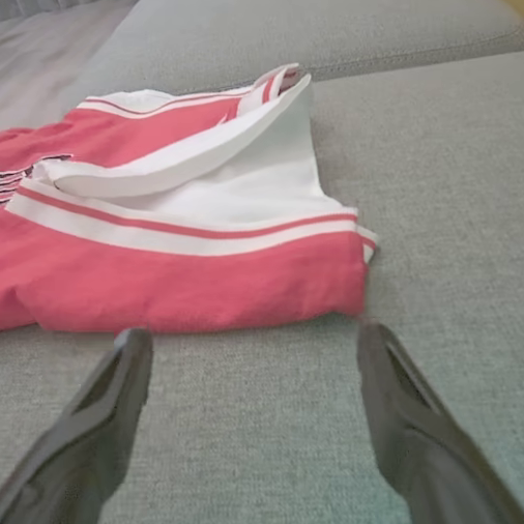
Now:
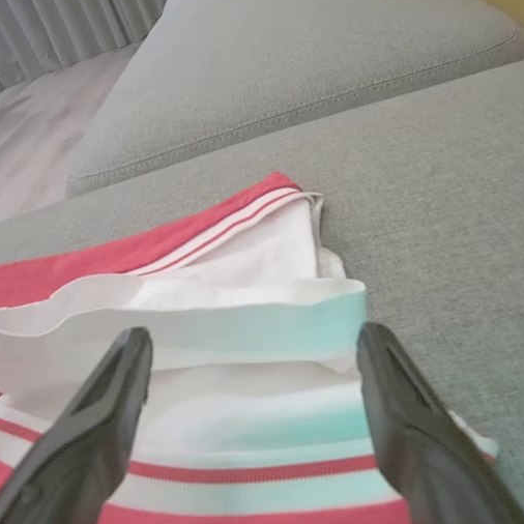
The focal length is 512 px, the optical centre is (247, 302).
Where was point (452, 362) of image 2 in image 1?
[421, 297]
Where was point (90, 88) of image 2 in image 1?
[87, 33]
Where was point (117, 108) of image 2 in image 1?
[118, 49]
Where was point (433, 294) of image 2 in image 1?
[412, 239]
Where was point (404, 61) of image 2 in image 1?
[409, 40]
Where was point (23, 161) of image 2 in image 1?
[10, 98]
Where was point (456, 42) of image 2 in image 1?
[461, 28]
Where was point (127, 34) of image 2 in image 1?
out of view
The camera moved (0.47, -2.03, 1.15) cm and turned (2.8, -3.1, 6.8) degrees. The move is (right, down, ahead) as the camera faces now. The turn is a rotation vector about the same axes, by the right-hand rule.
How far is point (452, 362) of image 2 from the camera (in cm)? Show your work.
In image 1: (421, 297)
Lens distortion: small
With the camera's turn undone = (421, 297) rotated by (-2.8, 3.1, -6.8) degrees = (452, 299)
Parallax in y = 299 − 362 = -63 px
Pixels from centre = 299 − 302 = -3 px
Depth = (focal length × move down − pixels from centre × move ahead) ÷ parallax = (512 × (-2.03) − (-3) × 1.15) ÷ (-63) = (-1039.36 − (-3.45)) ÷ (-63) = -1035.91 ÷ (-63) = 16.4 cm
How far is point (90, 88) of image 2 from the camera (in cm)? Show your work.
In image 1: (87, 33)
Lens distortion: small
With the camera's turn undone = (87, 33) rotated by (-2.8, 3.1, -6.8) degrees = (92, 86)
Parallax in x = 92 − 90 = 2 px, too small to triangulate
Depth by eye ≈ 259.3 cm
